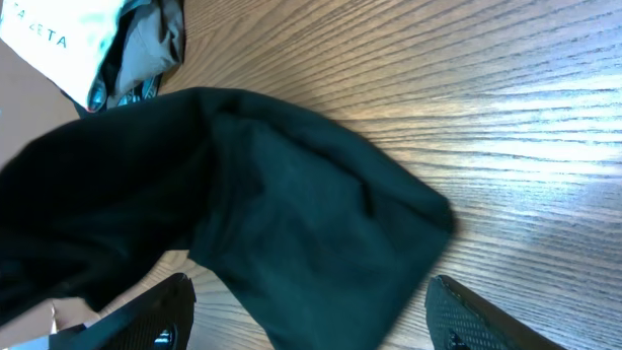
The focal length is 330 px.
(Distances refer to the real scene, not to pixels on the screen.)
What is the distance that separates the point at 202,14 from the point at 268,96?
196 millimetres

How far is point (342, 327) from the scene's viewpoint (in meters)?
0.265

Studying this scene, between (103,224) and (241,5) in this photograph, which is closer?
(103,224)

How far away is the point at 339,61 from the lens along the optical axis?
0.270 metres

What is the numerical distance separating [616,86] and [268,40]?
27.2 centimetres

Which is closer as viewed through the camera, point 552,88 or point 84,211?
point 552,88

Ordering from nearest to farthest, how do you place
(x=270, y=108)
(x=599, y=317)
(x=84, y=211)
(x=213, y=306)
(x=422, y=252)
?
(x=599, y=317) < (x=422, y=252) < (x=84, y=211) < (x=270, y=108) < (x=213, y=306)

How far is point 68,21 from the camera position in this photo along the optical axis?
0.408m

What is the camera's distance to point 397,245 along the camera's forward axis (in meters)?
0.234

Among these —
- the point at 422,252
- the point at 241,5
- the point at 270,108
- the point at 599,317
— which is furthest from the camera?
the point at 241,5

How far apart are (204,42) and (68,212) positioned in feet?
0.873

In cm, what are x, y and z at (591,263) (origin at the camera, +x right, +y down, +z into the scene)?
(14.3, 4.5, 16.7)

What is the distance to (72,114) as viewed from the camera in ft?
2.573

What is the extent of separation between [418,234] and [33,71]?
2.966ft

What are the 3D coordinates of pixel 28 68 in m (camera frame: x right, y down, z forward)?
(-0.631, -0.238, 0.722)

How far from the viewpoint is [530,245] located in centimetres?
18.5

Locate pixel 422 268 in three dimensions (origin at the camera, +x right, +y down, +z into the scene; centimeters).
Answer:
(7.6, 6.3, 22.2)

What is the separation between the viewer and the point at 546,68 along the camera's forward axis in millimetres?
178

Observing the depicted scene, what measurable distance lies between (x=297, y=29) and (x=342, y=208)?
17.0 cm

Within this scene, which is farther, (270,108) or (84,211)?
(270,108)

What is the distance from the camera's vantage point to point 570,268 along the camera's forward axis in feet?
0.567

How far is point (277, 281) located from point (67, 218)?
0.177 meters

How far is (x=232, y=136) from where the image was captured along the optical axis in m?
0.327
